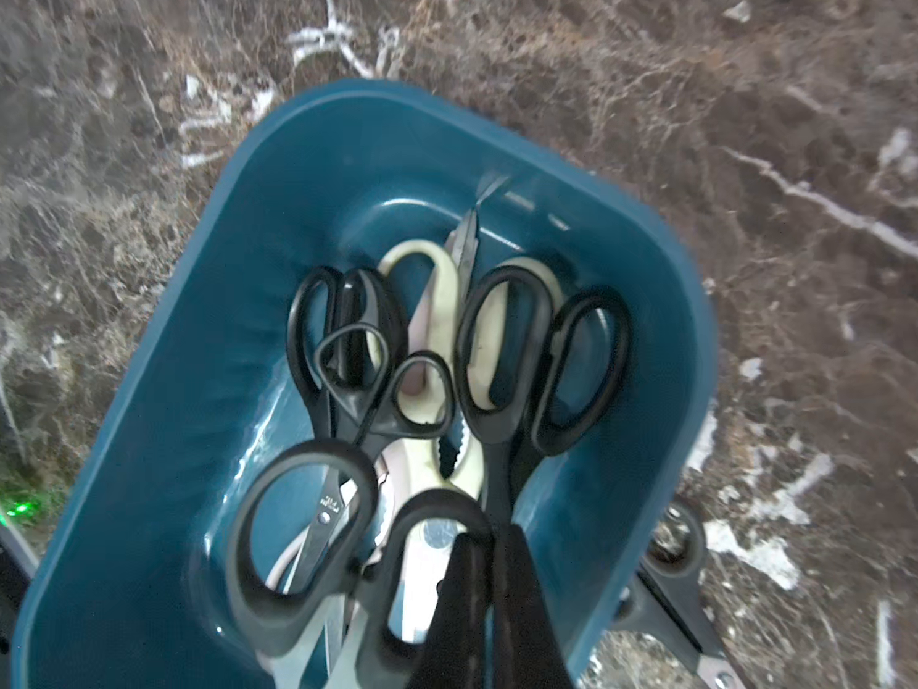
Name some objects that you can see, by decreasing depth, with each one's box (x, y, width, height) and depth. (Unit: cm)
- black-handled scissors: [610, 501, 136, 188], 17.3 cm
- cream-handled scissors: [378, 211, 185, 430], 16.9 cm
- blue plastic bin: [13, 81, 703, 608], 16.7 cm
- black-handled scissors: [284, 266, 123, 398], 16.4 cm
- black-handled scissors: [453, 265, 179, 258], 16.3 cm
- black-handled scissors: [290, 321, 167, 264], 15.4 cm
- black-handled scissors: [226, 439, 266, 250], 9.9 cm

